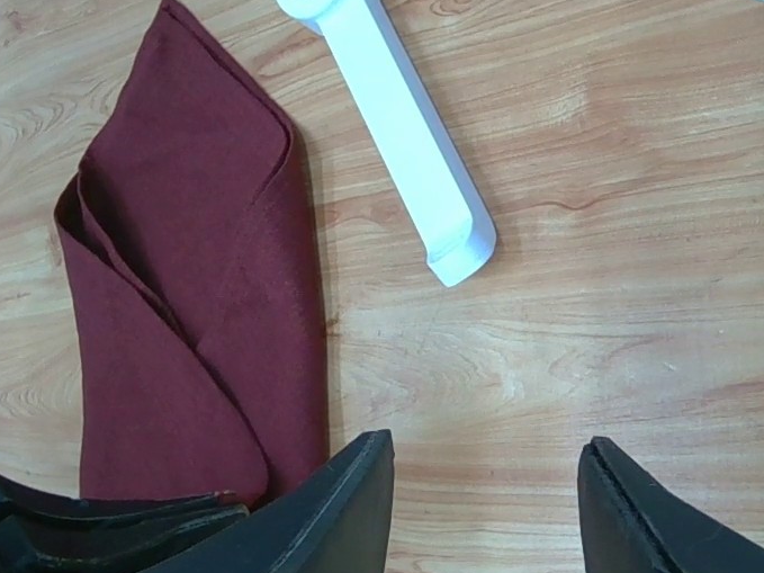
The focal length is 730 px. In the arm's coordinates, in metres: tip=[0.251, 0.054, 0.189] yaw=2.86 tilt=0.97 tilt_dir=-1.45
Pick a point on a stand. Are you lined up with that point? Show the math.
Stand: at (407, 110)
Going straight down, the gripper lands at: (700, 392)
Error right in the picture ≈ -0.132 m
Error up in the picture ≈ 0.133 m
Picture right, in the arm's axes = (cos(yaw), sin(yaw)) = (cos(2.86), sin(2.86)) = (-0.961, 0.278)
Picture up, in the arm's axes = (-sin(yaw), cos(yaw)) = (-0.278, -0.961)
Move = error right × picture right + error up × picture up = -0.132 × (-0.961, 0.278) + 0.133 × (-0.278, -0.961) = (0.090, -0.165) m
Target = tip + move = (0.251, 0.054) + (0.090, -0.165) = (0.341, -0.111) m
Length of the move = √(0.090² + (-0.165)²) = 0.188 m
Lined up (within 0.02 m)? 0.188 ≥ 0.02, so no
